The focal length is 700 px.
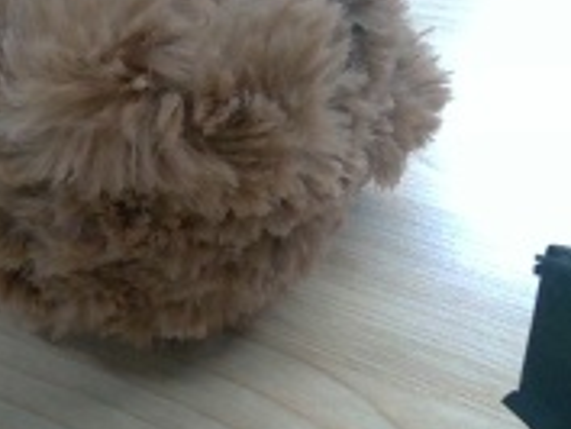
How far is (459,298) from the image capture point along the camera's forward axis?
0.641 ft

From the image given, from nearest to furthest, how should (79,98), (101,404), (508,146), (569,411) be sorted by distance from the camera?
(569,411) → (79,98) → (101,404) → (508,146)

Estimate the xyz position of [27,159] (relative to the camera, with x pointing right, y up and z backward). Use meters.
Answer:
(-0.044, 0.009, -0.113)

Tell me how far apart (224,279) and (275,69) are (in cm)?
4.3

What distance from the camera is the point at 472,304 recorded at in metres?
0.195

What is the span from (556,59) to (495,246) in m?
0.133

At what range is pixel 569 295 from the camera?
8.8 centimetres

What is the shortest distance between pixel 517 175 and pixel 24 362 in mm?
166

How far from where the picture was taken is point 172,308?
0.140 m

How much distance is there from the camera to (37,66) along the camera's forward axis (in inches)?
4.27

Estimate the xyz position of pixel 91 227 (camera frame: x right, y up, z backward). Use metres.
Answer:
(-0.035, -0.002, -0.123)

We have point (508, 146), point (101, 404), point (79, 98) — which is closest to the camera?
point (79, 98)

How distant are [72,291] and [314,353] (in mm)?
66

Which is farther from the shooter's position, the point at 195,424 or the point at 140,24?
the point at 195,424

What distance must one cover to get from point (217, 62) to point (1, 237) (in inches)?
2.02

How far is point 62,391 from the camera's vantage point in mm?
153

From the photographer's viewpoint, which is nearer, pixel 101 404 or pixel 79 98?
pixel 79 98

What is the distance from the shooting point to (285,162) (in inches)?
4.91

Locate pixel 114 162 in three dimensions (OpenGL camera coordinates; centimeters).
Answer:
(-2.9, 0.9, -11.5)

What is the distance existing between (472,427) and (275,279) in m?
0.057

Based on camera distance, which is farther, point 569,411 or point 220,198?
point 220,198

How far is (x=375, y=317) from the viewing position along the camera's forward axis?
0.609 ft

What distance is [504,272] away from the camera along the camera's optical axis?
0.677 feet
